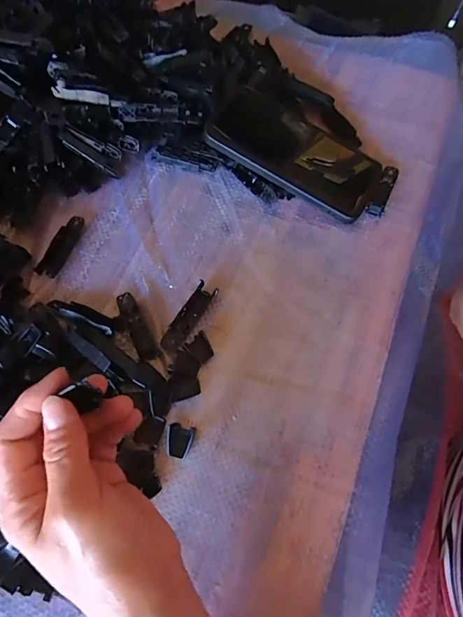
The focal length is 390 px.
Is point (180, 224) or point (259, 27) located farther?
point (259, 27)

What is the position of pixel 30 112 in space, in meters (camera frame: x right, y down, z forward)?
(-0.182, -0.177, 0.352)

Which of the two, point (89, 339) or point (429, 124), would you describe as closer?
point (89, 339)

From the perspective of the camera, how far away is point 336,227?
1.191 ft

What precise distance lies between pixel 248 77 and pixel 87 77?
15.7 cm

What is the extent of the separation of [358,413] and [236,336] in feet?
0.365

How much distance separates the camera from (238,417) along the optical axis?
294mm

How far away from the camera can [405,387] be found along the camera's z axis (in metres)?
0.310

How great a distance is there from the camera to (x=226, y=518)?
10.43 inches

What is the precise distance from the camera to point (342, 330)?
321 millimetres

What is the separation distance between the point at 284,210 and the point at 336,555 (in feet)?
0.930

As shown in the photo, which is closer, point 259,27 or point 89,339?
point 89,339

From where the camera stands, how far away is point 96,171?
1.250ft

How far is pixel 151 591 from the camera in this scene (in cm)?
17.6

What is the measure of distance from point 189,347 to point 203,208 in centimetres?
14.5

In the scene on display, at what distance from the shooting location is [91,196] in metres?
0.381

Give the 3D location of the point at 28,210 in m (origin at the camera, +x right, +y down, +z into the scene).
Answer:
(-0.195, -0.093, 0.373)

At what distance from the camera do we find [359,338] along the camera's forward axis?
0.317 meters

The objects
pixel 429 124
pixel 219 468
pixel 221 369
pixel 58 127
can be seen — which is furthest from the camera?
pixel 429 124

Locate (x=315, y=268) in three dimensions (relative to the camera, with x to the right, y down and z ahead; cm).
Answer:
(7.5, -3.6, 34.7)

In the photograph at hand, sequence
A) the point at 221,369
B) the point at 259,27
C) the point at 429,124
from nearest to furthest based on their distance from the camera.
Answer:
1. the point at 221,369
2. the point at 429,124
3. the point at 259,27

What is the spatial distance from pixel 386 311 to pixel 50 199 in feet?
1.089

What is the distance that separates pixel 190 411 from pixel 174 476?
0.046 meters
